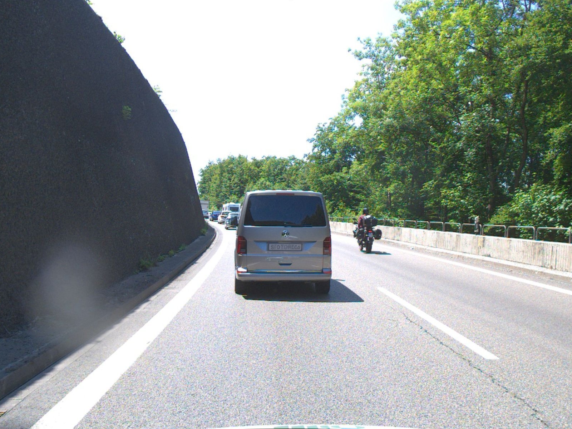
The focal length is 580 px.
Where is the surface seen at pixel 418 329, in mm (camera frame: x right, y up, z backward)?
(1833, -1511, -7968)

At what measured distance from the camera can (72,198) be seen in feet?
32.4

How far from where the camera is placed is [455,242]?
23980 millimetres

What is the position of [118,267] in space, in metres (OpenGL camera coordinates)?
(-3.34, -1.01, -11.55)

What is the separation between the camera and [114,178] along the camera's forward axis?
1313 cm

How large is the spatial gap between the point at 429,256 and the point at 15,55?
1662cm

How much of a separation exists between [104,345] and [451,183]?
104 feet

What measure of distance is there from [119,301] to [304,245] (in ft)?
10.6

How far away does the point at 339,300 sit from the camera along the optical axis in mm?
10344

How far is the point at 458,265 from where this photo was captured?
18.5 meters

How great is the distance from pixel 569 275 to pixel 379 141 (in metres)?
35.4

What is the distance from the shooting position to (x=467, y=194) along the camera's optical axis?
32.7 meters

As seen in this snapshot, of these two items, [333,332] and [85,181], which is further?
[85,181]

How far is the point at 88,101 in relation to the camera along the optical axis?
41.6ft

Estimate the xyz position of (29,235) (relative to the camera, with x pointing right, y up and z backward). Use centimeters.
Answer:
(-343, -27, -772)

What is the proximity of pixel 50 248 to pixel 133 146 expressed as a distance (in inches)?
346

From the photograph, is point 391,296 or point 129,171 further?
point 129,171

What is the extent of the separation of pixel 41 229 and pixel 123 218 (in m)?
4.93

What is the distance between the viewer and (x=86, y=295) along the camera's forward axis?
934cm

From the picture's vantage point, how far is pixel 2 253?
6.79 meters

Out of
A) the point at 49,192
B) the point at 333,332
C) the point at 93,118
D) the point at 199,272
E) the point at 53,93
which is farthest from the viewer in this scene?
the point at 199,272

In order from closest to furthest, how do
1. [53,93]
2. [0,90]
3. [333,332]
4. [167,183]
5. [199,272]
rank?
[333,332]
[0,90]
[53,93]
[199,272]
[167,183]

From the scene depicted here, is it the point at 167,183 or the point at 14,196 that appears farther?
the point at 167,183
